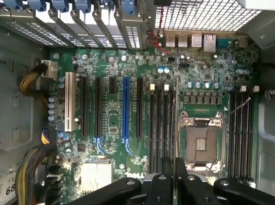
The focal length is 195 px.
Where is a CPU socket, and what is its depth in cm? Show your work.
Position in the image: (202, 141)
Opposite edges: (199, 171), (200, 118)
Apparent size = √((200 − 199)² + (171 − 118)²) = 53 px
True size ≈ 8.2 cm
Depth = focal length × true size / apparent size = 195 × 8.2 / 53 = 30.2 cm
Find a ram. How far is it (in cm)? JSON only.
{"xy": [165, 122], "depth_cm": 29.6}
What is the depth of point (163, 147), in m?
0.297
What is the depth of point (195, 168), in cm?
29.8
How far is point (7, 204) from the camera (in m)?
0.223
